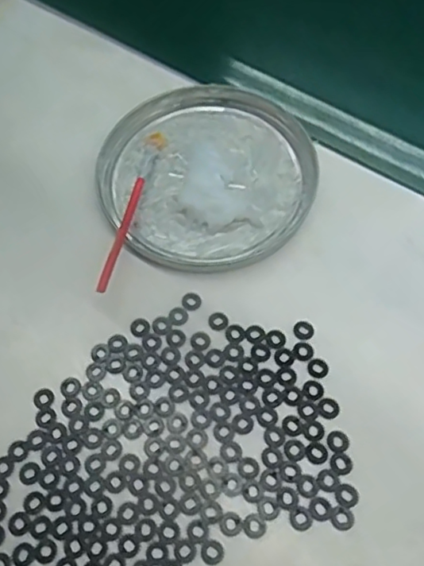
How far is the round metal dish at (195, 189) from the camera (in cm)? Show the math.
Endpoints: (95, 177), (319, 177)
True span ≈ 13.7 cm
Span in pixels = 319 − 95 = 224 px
Focal length ≈ 580 px
Depth = focal length × true span ÷ span in pixels = 580 × 13.7 ÷ 224 = 35.5 cm
